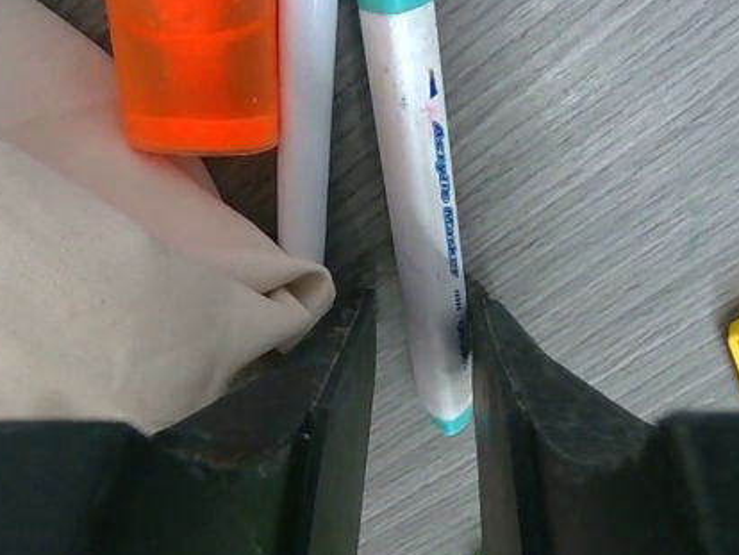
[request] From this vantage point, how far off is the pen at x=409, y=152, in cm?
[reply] 12.0 cm
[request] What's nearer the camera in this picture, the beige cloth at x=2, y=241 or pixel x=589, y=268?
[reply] the beige cloth at x=2, y=241
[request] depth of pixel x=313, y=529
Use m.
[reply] 0.071 m
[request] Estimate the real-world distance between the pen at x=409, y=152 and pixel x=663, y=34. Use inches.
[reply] 2.0 in
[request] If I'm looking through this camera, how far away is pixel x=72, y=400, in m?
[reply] 0.102 m
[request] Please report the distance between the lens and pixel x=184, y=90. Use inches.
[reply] 4.4 in
